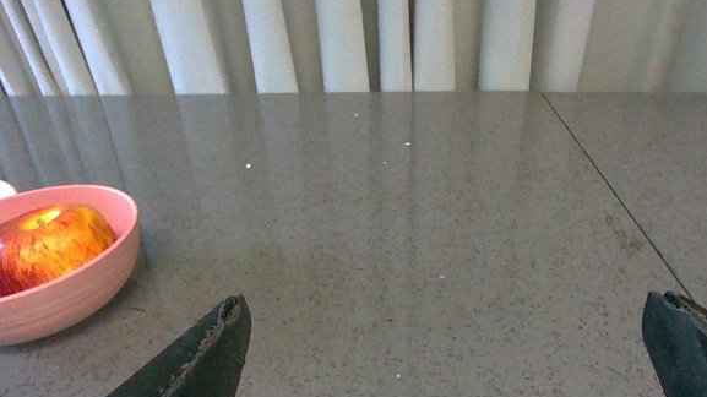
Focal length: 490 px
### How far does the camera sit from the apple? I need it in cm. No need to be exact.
31 centimeters.

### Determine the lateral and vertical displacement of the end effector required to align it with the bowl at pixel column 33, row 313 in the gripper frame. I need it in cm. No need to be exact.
21 centimeters left and 12 centimeters down.

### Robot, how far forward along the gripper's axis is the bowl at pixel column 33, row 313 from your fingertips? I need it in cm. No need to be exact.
13 centimeters.

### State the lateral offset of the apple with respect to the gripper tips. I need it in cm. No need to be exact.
23 centimeters left.

